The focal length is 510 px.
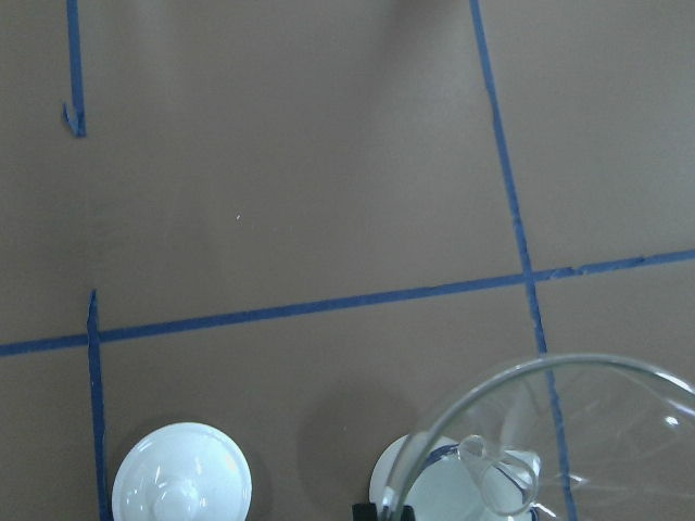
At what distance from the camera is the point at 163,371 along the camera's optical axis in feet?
1.402

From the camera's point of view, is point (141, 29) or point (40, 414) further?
point (141, 29)

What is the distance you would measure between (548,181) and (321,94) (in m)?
0.242

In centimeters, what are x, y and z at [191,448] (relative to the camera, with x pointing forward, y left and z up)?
(40.7, 12.6, -15.0)

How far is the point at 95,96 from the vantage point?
1.489ft

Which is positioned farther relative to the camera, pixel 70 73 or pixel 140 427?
pixel 70 73

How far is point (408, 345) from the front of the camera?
46.9 centimetres

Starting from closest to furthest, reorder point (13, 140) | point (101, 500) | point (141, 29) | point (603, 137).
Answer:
point (101, 500), point (13, 140), point (141, 29), point (603, 137)

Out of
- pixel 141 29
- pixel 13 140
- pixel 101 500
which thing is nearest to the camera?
pixel 101 500

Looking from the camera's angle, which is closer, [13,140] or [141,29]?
[13,140]

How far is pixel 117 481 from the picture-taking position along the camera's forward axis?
391mm

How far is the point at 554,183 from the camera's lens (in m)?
0.508

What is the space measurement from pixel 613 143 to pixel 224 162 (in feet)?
1.297

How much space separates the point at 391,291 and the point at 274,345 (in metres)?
0.118

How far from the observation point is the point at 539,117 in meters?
0.519

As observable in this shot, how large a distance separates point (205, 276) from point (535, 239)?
316mm

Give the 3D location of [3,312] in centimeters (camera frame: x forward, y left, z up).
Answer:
(41.5, 28.4, -4.0)

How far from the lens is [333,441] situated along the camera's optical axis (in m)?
0.437

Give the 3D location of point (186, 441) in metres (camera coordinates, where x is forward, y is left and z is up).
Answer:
(0.409, 0.131, -0.144)

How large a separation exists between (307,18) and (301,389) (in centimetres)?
35.9

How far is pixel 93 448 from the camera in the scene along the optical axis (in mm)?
401

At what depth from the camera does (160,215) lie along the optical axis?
0.448 meters

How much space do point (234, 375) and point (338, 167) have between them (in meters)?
0.212
